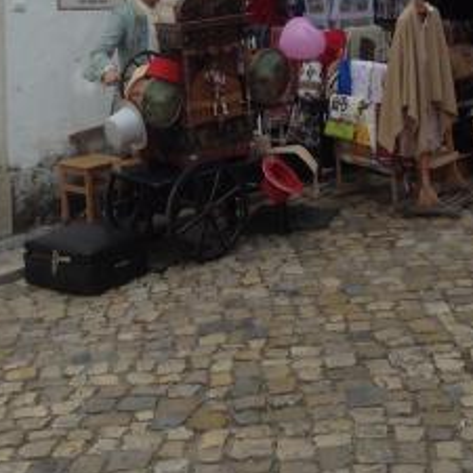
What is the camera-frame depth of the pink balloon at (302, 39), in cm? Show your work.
Edge pixels: (278, 39), (325, 39)
Actual span parallel to the image plane ~ 30.7 cm
Apparent span = 325 - 278 = 47 px
Focal length ~ 1140 px
Depth = focal length * actual span / apparent span = 1140 * 30.7 / 47 = 744.6 cm
